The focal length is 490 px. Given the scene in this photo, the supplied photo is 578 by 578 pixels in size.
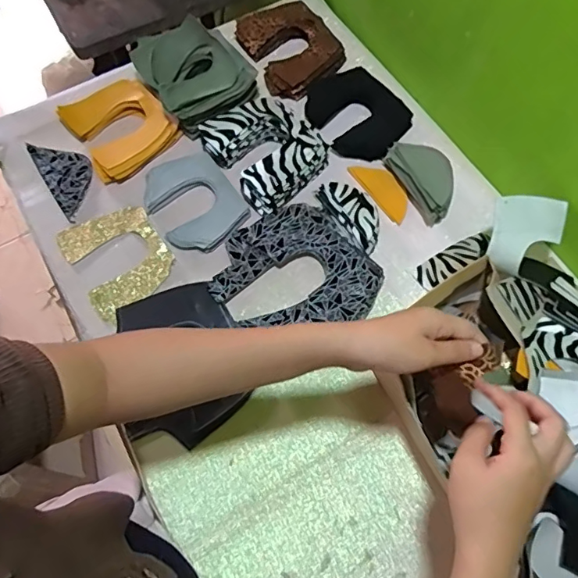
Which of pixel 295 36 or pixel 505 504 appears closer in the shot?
pixel 505 504

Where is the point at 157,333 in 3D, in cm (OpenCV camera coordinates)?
(-10.5, 3.5, 39.4)

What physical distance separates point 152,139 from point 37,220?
0.201 m

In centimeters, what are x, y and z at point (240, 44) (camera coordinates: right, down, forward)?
(-8.0, -40.1, 81.2)

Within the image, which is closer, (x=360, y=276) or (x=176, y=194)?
(x=360, y=276)

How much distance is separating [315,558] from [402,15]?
72.0 cm

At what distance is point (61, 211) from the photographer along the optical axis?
70.3 cm

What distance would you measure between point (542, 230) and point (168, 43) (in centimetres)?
58.9

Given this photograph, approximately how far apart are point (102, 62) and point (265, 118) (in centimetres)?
36.5

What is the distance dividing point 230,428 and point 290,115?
43.9 cm

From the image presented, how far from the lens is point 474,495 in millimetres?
346

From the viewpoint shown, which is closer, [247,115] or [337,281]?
[337,281]

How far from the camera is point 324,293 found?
62.3cm

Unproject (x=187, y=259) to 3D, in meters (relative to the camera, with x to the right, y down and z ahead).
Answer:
(-0.137, -0.040, 0.671)

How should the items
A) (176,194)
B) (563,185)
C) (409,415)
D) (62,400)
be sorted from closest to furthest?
(62,400) → (409,415) → (563,185) → (176,194)

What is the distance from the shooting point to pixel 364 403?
0.593m

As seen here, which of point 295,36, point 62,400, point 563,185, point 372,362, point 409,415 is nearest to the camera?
point 62,400

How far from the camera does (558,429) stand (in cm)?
36.8

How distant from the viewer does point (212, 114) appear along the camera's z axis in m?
0.714

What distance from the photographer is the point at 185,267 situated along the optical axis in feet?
2.188

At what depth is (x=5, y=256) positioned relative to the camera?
1.472 meters

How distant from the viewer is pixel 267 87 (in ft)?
2.597

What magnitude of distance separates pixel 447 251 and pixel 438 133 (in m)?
0.200
